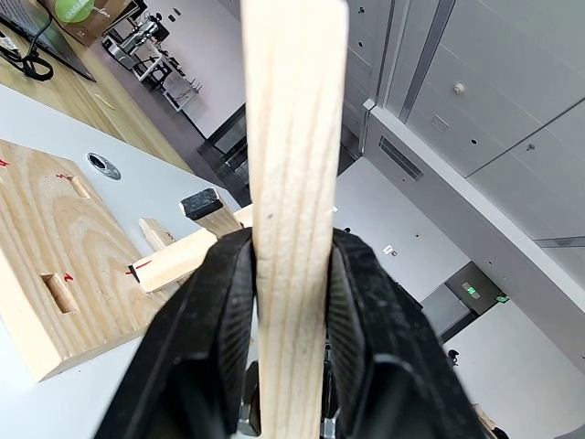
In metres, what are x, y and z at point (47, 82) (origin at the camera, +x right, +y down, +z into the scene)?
(-0.477, -0.283, 0.537)

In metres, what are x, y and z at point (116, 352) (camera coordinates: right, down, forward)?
(-0.155, 0.112, 0.247)

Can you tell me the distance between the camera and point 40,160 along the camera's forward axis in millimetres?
304

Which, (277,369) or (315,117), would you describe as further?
(277,369)

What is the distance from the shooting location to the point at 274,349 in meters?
0.089

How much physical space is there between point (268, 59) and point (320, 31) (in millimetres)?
14

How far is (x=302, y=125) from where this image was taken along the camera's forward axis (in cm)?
7.1

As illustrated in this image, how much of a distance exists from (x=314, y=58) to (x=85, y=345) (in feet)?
0.787

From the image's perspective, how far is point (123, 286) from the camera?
273 mm

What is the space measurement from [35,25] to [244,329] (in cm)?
101.0

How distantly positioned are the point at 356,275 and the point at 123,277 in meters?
0.288

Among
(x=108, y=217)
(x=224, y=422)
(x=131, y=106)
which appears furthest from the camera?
(x=131, y=106)

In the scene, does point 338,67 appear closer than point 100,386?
Yes

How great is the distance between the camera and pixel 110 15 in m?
0.975

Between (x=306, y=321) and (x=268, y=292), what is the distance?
0.015 meters

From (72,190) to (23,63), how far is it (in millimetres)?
391

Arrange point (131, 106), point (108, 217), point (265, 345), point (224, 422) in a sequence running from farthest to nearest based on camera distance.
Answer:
point (131, 106)
point (108, 217)
point (265, 345)
point (224, 422)

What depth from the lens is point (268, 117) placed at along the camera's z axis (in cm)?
7.0

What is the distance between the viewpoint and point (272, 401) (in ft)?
0.323

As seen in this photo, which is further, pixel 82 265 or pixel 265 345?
pixel 82 265

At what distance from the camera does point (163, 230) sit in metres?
0.461

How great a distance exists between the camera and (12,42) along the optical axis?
1.681 feet

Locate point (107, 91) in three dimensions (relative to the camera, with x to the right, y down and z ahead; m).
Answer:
(-0.536, -0.397, 0.811)
